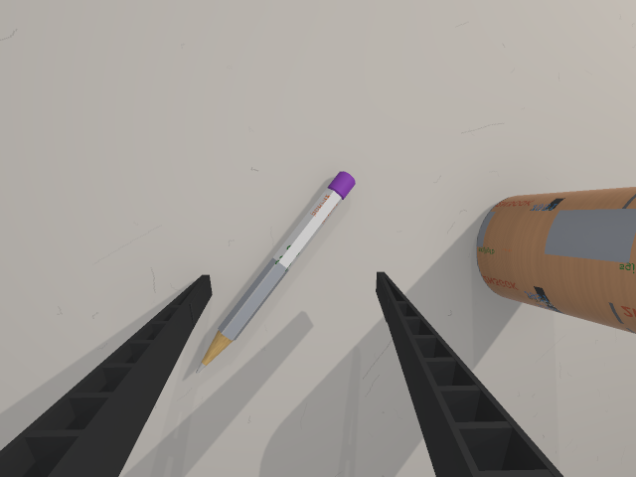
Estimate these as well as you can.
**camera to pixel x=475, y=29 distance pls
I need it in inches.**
7.8 inches.

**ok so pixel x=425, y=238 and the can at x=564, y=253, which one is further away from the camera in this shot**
Pixel x=425, y=238.

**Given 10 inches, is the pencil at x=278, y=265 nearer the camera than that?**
Yes.

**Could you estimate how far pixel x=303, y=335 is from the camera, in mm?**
177 millimeters.

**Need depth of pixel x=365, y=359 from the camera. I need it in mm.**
188 millimeters.

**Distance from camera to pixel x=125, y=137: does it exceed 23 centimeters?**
No.

